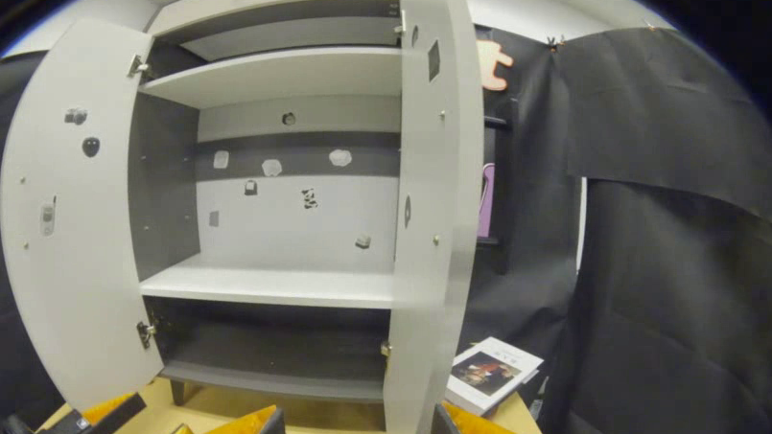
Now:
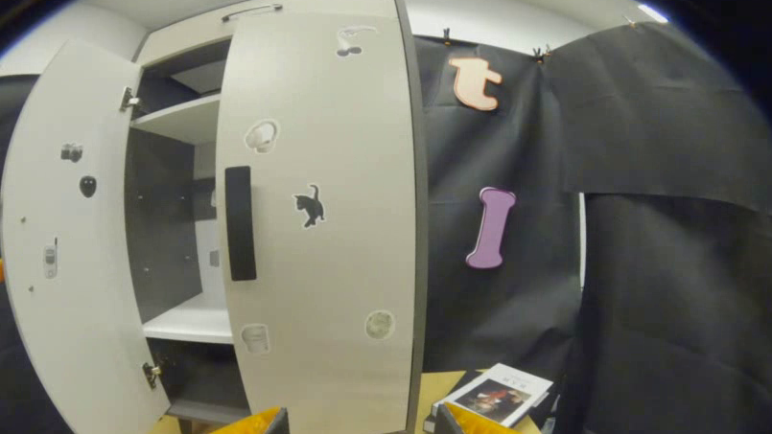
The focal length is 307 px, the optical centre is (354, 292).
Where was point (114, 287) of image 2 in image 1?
[113, 246]
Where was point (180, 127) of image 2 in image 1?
[187, 92]
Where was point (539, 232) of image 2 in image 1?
[539, 212]
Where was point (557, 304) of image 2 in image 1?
[552, 284]
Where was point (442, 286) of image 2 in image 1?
hidden
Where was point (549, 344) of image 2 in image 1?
[542, 323]
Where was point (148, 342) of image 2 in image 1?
[144, 300]
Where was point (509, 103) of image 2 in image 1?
[518, 86]
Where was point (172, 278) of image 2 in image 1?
[170, 237]
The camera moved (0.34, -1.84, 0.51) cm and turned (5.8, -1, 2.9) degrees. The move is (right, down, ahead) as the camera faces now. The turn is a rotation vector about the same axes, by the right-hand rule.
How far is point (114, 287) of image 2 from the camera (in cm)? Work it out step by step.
Same point in image 1: (113, 246)
Lens distortion: too large to triangulate
Estimated depth ≈ 39.2 cm
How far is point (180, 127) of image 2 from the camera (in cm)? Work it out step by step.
Same point in image 1: (187, 92)
Lens distortion: too large to triangulate
Estimated depth ≈ 45.9 cm
